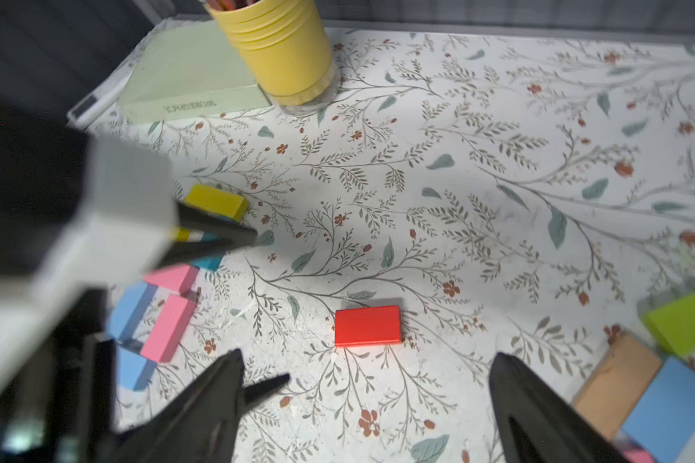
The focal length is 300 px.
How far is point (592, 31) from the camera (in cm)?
40.6
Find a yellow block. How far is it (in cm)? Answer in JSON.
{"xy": [207, 198], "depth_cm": 39.2}
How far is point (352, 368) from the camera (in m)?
0.275
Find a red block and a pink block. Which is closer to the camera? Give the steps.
Red block: pixel (370, 326), depth ≈ 27.4 cm
Pink block: pixel (162, 343), depth ≈ 31.4 cm
Compare the depths: 27.4 < 31.4
Closer: red block
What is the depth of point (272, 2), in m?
0.305
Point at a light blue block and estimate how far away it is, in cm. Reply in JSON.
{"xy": [668, 413], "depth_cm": 20.1}
